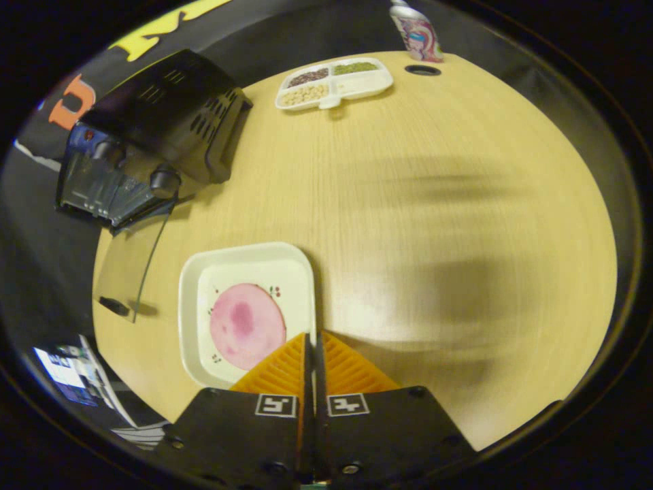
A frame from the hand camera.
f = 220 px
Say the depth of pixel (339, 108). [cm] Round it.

20

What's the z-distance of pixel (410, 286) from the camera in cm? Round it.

14

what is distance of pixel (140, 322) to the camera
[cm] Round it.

23

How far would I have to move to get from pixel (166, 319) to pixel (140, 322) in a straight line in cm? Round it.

10

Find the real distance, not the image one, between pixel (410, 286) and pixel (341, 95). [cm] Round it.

23

